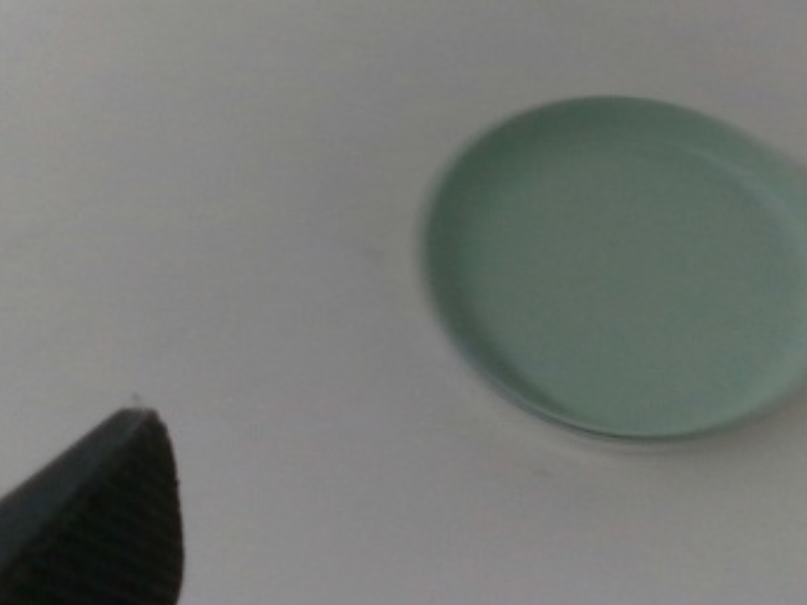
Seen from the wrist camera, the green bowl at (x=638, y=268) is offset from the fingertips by 7.0 centimeters right.
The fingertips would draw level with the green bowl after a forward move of 37.1 centimeters.
